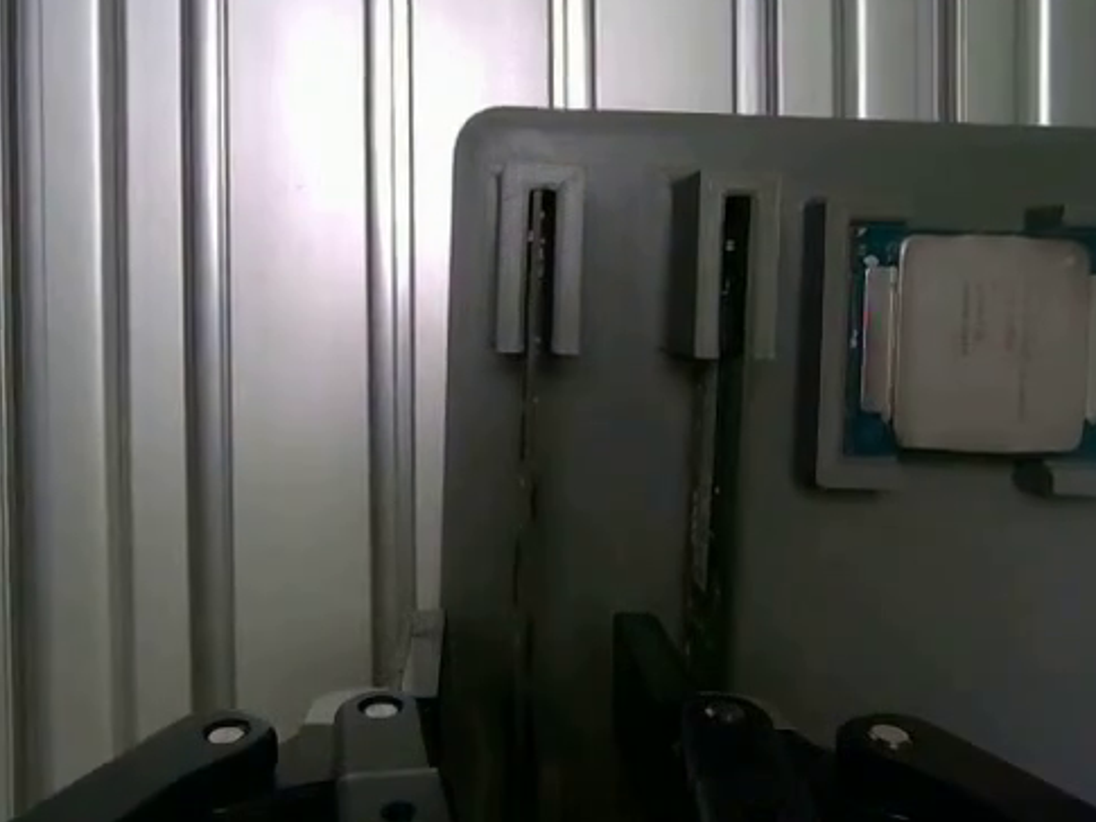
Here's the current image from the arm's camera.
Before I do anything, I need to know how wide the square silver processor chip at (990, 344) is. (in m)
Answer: About 0.040m.
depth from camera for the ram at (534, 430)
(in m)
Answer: 0.182m.
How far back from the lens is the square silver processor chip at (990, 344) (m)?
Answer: 0.171m from the camera.
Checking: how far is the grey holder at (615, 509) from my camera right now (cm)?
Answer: Maybe 18.5cm.
